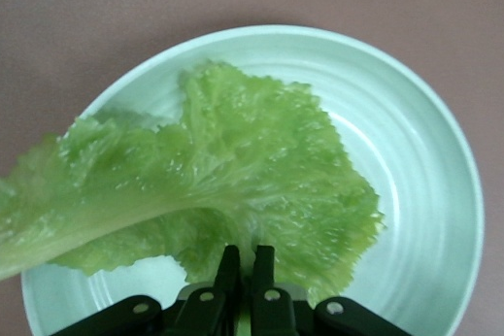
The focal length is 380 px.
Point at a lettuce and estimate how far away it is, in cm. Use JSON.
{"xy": [252, 169], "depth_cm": 15.5}
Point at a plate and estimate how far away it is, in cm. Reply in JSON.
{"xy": [403, 140], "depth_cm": 17.8}
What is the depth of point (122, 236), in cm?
14.9
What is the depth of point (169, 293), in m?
0.17
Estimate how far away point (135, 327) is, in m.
0.10
